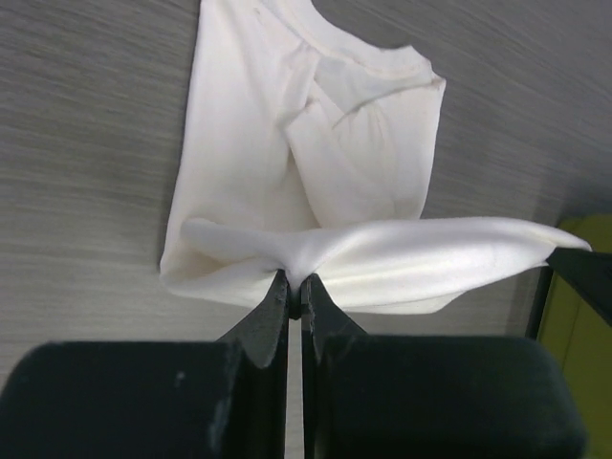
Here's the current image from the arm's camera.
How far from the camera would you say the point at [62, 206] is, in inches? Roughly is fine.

Roughly 10 in from the viewpoint.

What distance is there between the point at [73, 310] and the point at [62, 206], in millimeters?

Looks like 78 mm.

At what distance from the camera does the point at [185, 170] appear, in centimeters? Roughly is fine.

About 30 cm from the camera.

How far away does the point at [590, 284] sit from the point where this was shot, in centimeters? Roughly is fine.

Estimated at 26 cm.

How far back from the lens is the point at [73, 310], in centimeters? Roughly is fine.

28 cm.

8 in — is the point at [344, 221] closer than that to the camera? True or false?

False.

